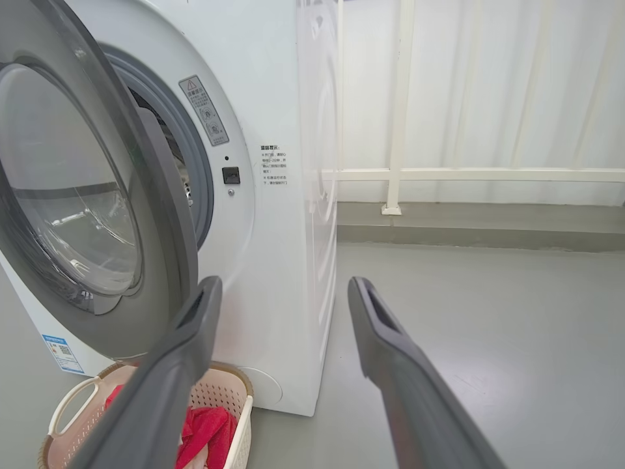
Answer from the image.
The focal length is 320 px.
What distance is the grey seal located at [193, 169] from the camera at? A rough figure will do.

0.38 m

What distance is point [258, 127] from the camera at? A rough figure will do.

0.33 m

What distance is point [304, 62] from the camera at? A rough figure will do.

0.33 m

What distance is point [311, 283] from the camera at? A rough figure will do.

0.44 m

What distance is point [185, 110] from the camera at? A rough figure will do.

0.35 m

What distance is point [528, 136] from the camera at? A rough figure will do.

1.10 m

